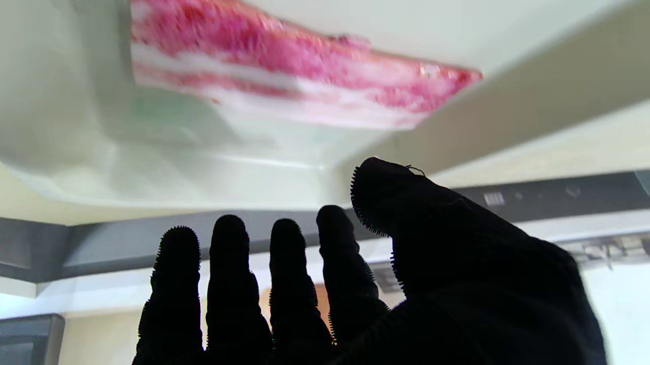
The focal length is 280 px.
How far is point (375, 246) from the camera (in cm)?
41.8
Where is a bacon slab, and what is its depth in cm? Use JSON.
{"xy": [217, 52], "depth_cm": 11.3}
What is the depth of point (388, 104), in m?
0.15
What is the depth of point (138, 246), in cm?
46.5
